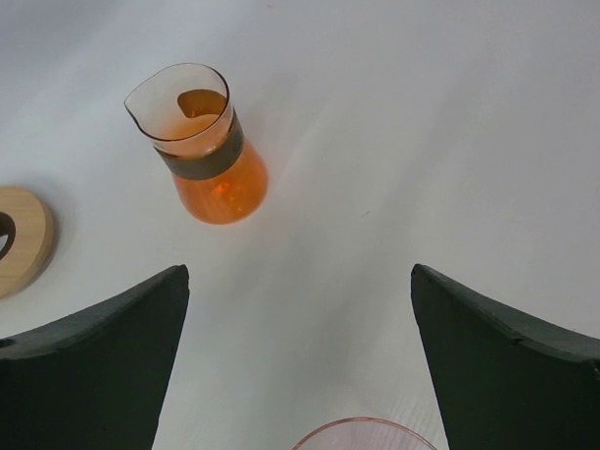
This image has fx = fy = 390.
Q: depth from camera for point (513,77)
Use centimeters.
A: Estimated at 41.6 centimeters.
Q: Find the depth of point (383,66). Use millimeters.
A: The depth is 437 millimeters.
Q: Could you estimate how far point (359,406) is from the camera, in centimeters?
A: It's roughly 30.0 centimeters from the lens.
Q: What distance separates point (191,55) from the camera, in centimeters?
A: 46.8 centimeters.
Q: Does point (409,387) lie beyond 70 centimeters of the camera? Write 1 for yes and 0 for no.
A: 0
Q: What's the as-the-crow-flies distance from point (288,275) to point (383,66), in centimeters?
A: The distance is about 26.4 centimeters.
